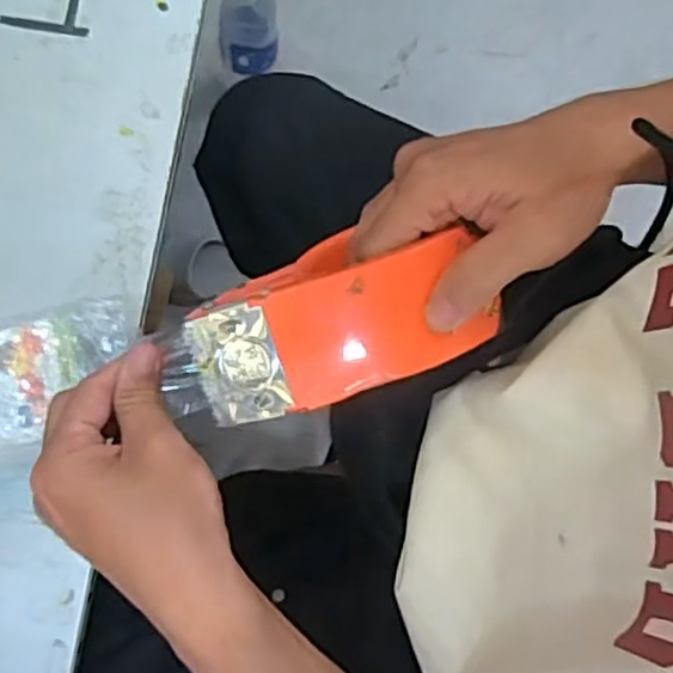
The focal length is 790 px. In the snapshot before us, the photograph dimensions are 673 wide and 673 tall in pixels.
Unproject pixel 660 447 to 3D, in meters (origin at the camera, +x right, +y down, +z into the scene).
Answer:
(0.119, 0.040, 0.307)

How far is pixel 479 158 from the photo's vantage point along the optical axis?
0.35 m

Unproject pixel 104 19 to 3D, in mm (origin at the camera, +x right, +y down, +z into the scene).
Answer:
(-175, -239, 566)

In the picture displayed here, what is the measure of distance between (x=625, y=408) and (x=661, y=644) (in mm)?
91

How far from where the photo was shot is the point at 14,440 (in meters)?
0.45

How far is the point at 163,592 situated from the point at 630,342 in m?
0.22

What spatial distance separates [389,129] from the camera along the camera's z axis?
648 millimetres

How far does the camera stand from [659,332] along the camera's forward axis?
30.6 centimetres

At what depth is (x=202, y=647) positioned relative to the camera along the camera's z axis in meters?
0.34

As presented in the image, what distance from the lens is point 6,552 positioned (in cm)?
51.7

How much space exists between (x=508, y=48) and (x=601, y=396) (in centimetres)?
119.7

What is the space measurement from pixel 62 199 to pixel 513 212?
348 mm

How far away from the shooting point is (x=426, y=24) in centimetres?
137.4

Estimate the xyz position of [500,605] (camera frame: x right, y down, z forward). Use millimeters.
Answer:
(73, 122, 378)

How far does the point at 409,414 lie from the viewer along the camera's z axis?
45.1 cm

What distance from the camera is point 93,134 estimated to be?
1.830 ft

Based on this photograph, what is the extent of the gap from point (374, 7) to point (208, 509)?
3.994ft
